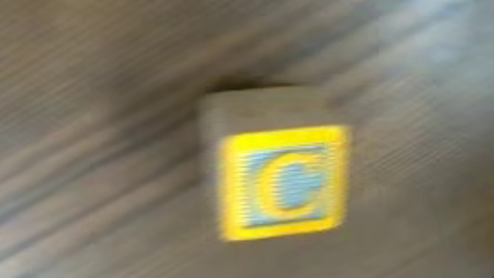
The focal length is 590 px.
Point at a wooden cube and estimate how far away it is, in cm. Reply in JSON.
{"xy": [274, 136], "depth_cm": 14.4}
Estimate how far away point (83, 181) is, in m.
0.171
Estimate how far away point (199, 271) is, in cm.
18.9
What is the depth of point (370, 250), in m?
0.196
